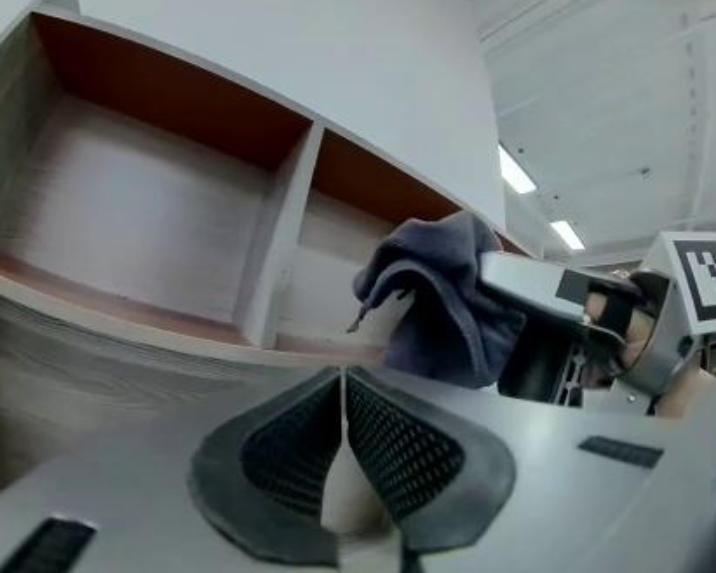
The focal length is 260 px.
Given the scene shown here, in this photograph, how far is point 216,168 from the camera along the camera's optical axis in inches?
10.88

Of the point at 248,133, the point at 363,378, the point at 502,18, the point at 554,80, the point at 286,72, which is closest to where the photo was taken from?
the point at 363,378

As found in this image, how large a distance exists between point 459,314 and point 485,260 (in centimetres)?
4.0

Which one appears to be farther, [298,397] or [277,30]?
[277,30]

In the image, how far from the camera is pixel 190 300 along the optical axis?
26.8 centimetres

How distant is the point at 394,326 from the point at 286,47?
50.8 cm

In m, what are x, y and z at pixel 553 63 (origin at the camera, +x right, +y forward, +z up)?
(1.445, 1.218, 1.508)

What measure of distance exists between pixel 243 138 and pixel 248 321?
0.649ft

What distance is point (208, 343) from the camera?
6.42 inches

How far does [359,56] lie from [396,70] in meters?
0.105

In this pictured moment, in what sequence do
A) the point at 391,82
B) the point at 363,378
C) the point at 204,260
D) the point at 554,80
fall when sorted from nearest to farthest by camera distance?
the point at 363,378 < the point at 204,260 < the point at 391,82 < the point at 554,80

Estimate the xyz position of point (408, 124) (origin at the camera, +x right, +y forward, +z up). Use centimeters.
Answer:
(10.9, 47.3, 33.1)

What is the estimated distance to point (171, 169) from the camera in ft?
0.805

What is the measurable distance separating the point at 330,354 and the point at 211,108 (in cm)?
26.5

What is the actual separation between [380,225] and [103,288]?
1.281ft

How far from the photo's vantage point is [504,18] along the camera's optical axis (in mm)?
1017

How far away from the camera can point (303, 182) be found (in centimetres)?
20.8

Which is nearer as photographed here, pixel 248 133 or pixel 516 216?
pixel 248 133

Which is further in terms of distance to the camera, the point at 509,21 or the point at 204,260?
the point at 509,21

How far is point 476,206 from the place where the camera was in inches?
23.80

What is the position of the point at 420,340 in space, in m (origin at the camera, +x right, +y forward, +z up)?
(0.044, 0.187, -0.039)

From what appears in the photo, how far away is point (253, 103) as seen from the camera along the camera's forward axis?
0.190 metres

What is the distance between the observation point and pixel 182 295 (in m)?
0.263
